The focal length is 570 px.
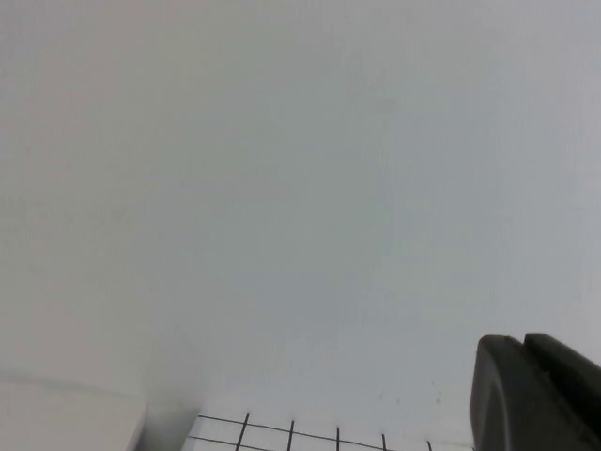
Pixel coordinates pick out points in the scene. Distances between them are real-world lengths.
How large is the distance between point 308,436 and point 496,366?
0.53 meters

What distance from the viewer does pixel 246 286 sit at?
1.852 feet

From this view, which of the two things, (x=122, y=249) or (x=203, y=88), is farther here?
(x=122, y=249)

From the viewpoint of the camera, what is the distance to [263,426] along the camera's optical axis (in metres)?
0.59

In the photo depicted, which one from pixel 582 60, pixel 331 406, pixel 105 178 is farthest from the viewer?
pixel 331 406

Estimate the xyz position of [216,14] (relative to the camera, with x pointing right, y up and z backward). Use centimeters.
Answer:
(-6.8, 18.6, -48.5)

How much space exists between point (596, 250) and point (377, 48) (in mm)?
282

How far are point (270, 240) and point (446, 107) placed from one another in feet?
0.66

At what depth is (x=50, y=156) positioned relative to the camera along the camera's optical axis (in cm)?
53.1

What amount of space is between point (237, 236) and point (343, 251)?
0.342 feet

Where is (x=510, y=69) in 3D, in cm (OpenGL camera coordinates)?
(18.3, 14.0, -49.1)

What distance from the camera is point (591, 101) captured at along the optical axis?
0.50m

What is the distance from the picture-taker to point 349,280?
1.840 ft

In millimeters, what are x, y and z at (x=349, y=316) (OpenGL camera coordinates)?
(54, -84, -574)

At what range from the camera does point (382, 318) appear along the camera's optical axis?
0.57 meters

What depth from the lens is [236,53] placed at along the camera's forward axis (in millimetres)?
494

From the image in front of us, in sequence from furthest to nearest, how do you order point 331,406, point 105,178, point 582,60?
1. point 331,406
2. point 105,178
3. point 582,60

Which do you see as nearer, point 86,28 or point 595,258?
point 86,28

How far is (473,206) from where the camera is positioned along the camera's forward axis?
53.2cm

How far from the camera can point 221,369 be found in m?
0.59

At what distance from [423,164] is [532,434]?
462mm

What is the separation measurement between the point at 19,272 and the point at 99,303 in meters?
0.08
